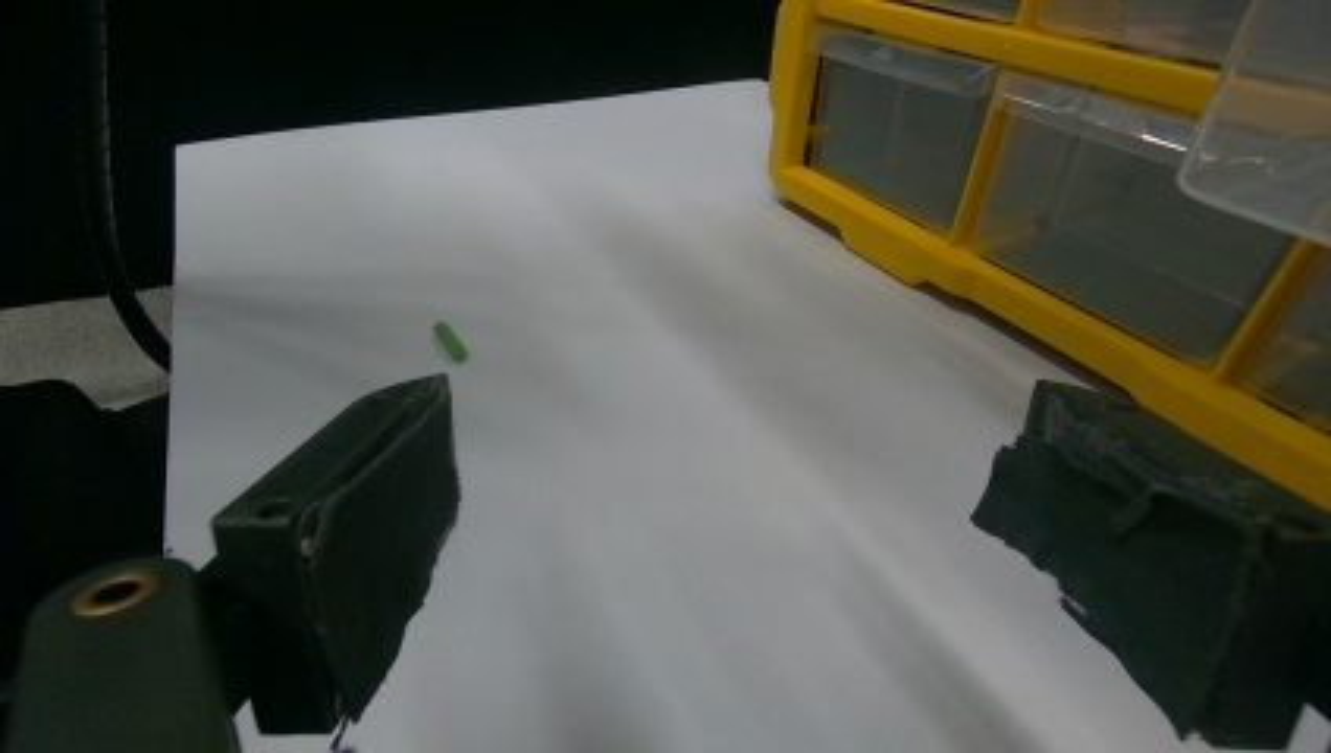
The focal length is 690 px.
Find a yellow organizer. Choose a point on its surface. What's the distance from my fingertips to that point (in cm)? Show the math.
Where the fingertips would meet: at (718, 415), depth ~ 11.2 cm
Yellow organizer: at (1040, 117), depth ~ 26.4 cm
Ahead = object depth - fingertip depth = 26.4 - 11.2 = 15.2 cm
Right of the fingertips ~ 13.8 cm
Down from the fingertips ~ -10.7 cm
Total distance = sqrt(ahead**2 + right**2 + down**2) = sqrt(15.2**2 + 13.8**2 + (-10.7)**2) = 23.2 cm
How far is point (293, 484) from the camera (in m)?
0.068
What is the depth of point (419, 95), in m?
1.007
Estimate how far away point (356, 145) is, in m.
0.494
